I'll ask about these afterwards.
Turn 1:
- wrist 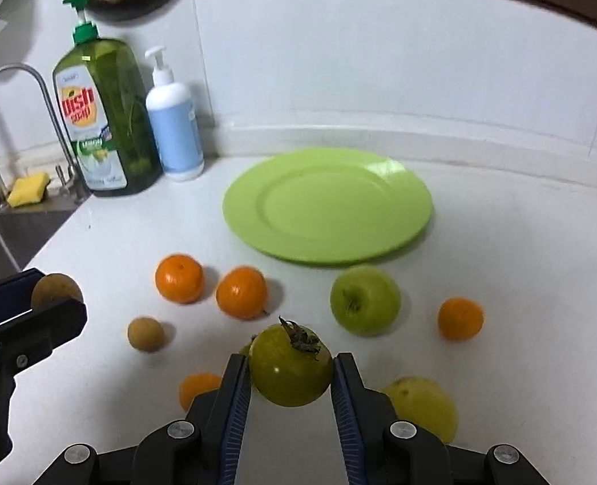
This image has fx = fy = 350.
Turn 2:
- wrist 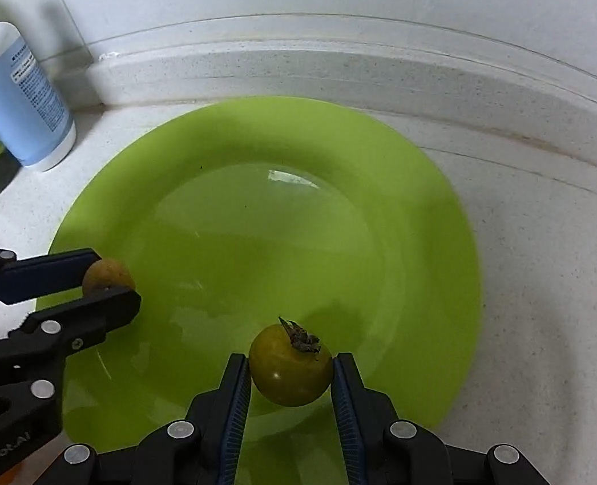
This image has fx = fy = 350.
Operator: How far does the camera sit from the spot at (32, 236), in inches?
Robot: 7.9
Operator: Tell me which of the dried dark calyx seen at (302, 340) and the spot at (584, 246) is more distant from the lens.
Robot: spot at (584, 246)
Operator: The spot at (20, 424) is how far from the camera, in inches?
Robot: 2.3
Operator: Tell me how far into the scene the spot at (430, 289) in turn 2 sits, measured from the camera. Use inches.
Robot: 5.4
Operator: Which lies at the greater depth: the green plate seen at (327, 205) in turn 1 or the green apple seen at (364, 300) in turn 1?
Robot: green plate
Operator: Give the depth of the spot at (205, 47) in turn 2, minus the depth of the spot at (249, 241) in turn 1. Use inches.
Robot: -4.2
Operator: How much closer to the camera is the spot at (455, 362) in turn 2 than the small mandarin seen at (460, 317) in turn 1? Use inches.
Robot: 4.3
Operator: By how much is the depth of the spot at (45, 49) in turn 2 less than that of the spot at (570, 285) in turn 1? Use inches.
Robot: 1.7
